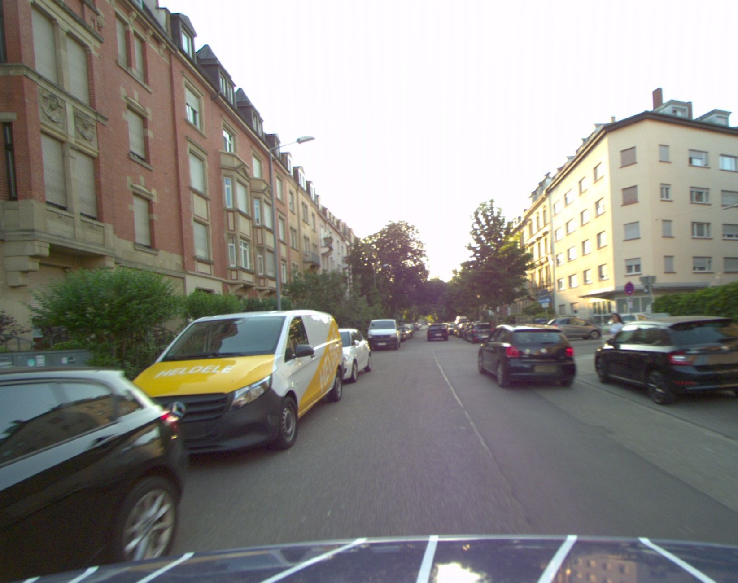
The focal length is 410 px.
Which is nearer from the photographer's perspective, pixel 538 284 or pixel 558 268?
pixel 558 268

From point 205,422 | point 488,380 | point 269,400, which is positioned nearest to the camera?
point 205,422

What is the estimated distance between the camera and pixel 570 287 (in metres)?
39.7

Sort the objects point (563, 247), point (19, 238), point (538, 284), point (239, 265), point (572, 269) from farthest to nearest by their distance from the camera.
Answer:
point (538, 284) > point (563, 247) > point (572, 269) > point (239, 265) > point (19, 238)

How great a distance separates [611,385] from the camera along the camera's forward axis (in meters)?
8.25

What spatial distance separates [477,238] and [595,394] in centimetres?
2205

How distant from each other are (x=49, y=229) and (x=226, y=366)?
10916 millimetres

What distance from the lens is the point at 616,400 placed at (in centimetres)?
737

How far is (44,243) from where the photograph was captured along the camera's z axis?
13.2 m

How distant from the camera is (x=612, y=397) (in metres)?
7.60

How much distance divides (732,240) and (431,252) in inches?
1165

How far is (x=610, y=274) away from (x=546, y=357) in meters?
28.5

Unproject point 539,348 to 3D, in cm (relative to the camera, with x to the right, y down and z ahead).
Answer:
(403, 132, 900)

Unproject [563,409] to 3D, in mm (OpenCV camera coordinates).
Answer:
(3604, 2163, 6909)

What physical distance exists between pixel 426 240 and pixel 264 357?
157 feet

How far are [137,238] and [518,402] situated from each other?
17403mm

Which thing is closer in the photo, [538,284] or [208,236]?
[208,236]

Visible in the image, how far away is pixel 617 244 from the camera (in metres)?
30.2

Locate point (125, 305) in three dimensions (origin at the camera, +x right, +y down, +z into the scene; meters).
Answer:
(-4.17, 0.30, 8.01)

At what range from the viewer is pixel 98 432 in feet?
9.34

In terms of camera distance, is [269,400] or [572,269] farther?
[572,269]

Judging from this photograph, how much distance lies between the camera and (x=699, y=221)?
29.4 metres

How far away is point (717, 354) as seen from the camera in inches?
218
